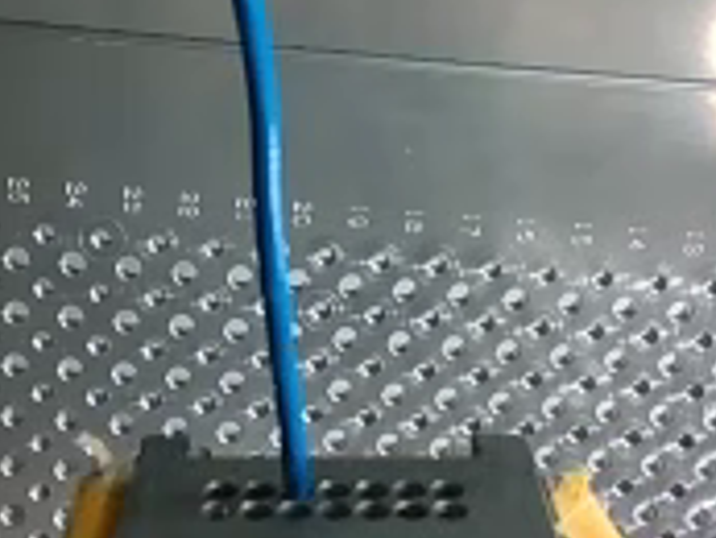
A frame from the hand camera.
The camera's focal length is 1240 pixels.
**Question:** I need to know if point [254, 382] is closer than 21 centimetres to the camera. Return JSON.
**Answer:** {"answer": false}

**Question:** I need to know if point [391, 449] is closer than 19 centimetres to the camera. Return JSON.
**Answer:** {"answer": false}

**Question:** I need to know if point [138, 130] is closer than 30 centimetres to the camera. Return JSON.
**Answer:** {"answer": false}

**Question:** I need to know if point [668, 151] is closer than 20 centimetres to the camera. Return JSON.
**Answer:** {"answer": false}

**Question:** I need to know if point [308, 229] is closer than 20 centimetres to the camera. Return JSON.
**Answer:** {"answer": false}

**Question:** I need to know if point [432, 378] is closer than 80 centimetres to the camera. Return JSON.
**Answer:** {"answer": true}

